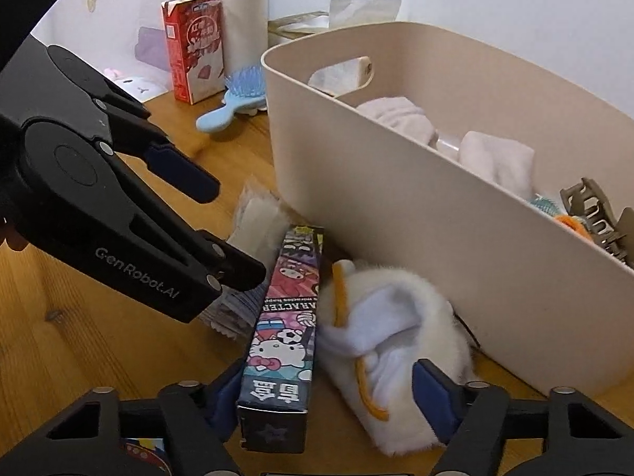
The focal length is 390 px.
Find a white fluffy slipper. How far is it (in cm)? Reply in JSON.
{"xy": [393, 337], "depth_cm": 19.7}
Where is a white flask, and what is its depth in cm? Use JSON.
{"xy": [245, 7], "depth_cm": 34.6}
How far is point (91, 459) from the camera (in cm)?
5.5
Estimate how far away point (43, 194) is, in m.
0.076
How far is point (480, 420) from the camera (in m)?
0.077
